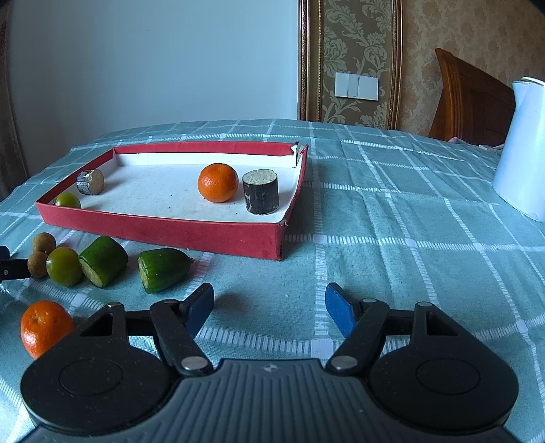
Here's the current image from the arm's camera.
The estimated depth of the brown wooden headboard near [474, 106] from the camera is 780 millimeters.
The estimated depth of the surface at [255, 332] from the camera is 146 millimeters.
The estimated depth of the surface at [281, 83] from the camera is 808 millimeters.
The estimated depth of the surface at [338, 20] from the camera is 623 millimeters.
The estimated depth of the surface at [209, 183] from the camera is 253 millimeters.
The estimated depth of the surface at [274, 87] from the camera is 813 millimeters.
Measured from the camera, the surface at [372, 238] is 219 millimeters away.
